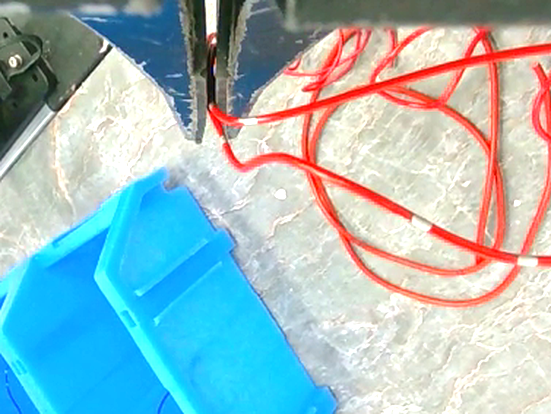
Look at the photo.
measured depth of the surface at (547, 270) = 0.32m.
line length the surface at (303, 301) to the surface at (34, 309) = 0.20m.
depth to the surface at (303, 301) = 0.40m.
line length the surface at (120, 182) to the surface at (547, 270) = 0.29m.
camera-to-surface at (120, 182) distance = 0.44m.
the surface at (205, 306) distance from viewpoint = 0.37m.
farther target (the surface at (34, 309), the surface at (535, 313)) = The surface at (34, 309).
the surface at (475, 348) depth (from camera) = 0.36m.
